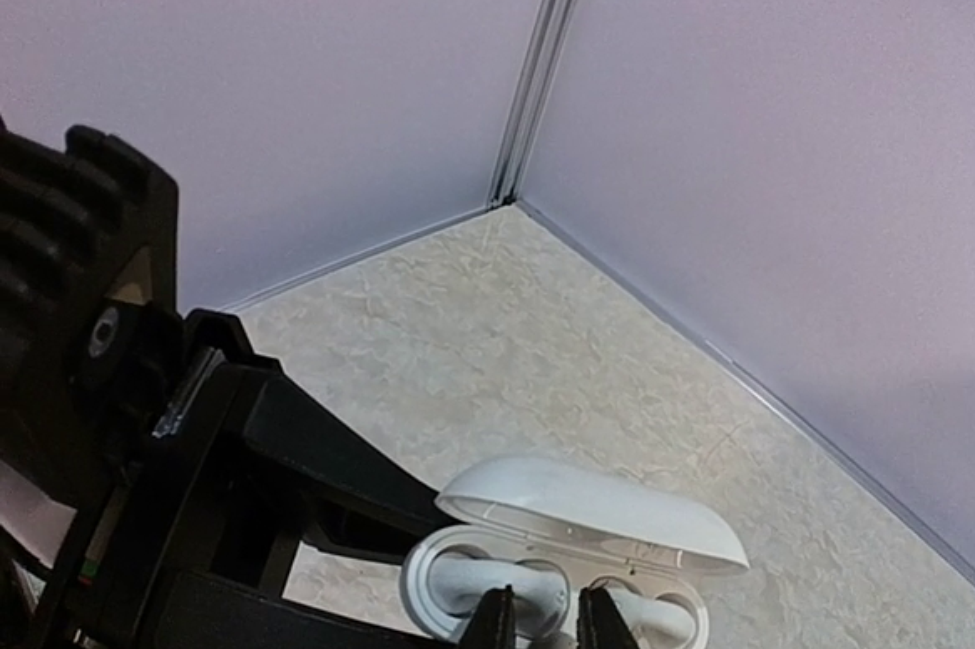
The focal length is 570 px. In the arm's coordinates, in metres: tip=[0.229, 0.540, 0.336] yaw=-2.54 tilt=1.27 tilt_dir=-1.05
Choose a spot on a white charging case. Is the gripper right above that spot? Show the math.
White charging case: at (596, 529)
Where the gripper would land: (539, 619)
Offset right in the picture ≈ 0.010 m
Offset up in the picture ≈ 0.018 m
Picture right, in the arm's axes = (cos(yaw), sin(yaw)) = (cos(-2.54), sin(-2.54)) = (-0.824, -0.566)
Picture up, in the arm's axes = (-sin(yaw), cos(yaw)) = (0.566, -0.824)
Move = offset right · picture right + offset up · picture up = 0.010 · (-0.824, -0.566) + 0.018 · (0.566, -0.824) = (0.002, -0.020) m
Target = tip + move = (0.229, 0.540) + (0.002, -0.020) = (0.231, 0.520) m
Distance to move = √(0.002² + (-0.020)²) = 0.02010 m
Lined up (within 0.02 m)? 0.02010 ≥ 0.02, so no
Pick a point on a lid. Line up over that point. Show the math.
Lid: at (552, 500)
Where the gripper would land: (539, 619)
Offset right in the picture ≈ 0.000 m
Offset up in the picture ≈ 0.022 m
Picture right, in the arm's axes = (cos(yaw), sin(yaw)) = (cos(-2.54), sin(-2.54)) = (-0.824, -0.566)
Picture up, in the arm's axes = (-sin(yaw), cos(yaw)) = (0.566, -0.824)
Move = offset right · picture right + offset up · picture up = 0.000 · (-0.824, -0.566) + 0.022 · (0.566, -0.824) = (0.012, -0.018) m
Target = tip + move = (0.229, 0.540) + (0.012, -0.018) = (0.241, 0.522) m
Distance to move = √(0.012² + (-0.018)²) = 0.022 m
Lined up before moving (within 0.02 m)? 0.022 ≥ 0.02, so no
